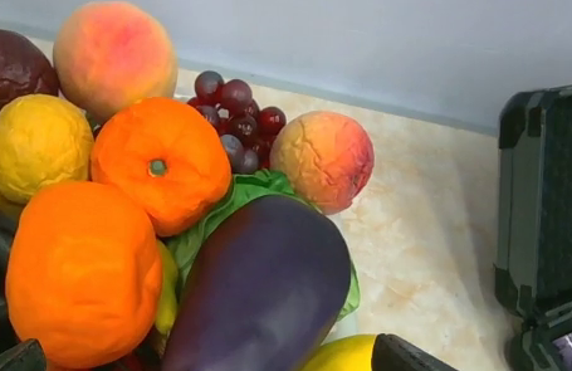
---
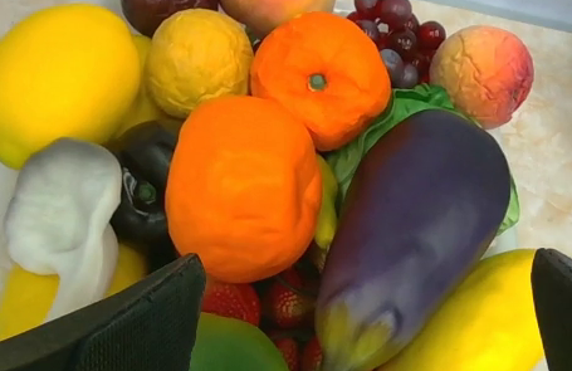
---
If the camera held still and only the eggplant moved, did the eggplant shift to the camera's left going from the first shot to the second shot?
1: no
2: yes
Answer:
1
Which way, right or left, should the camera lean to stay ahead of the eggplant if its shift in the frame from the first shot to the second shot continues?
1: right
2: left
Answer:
1
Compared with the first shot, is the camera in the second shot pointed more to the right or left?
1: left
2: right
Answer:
1
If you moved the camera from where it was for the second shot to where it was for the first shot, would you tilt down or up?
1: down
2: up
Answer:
2
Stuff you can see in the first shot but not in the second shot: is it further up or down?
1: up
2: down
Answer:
1
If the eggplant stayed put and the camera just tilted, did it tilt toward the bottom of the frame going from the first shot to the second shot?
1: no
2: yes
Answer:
2
